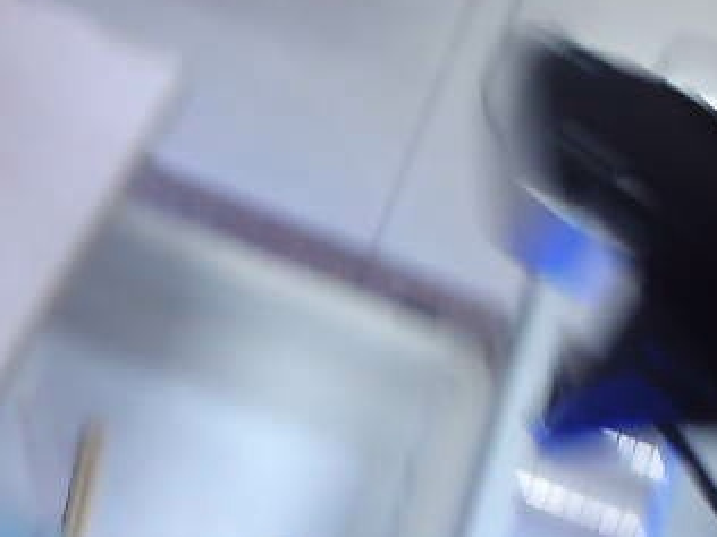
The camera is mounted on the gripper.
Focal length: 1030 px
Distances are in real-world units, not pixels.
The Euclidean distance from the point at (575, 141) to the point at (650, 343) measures 71 mm.
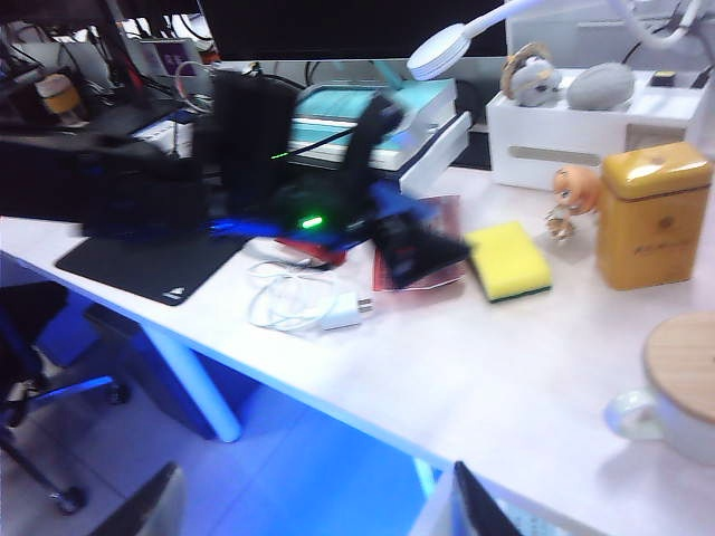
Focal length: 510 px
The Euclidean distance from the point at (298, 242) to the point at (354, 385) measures 194 mm.
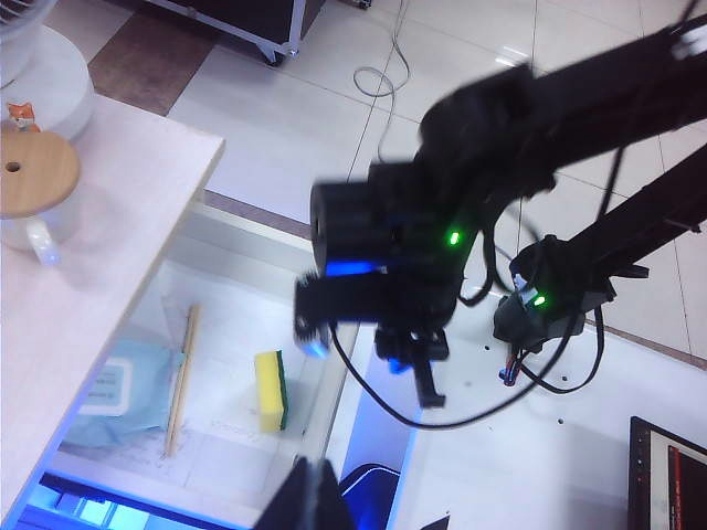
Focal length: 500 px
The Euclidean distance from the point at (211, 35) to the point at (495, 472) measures 1820 mm.
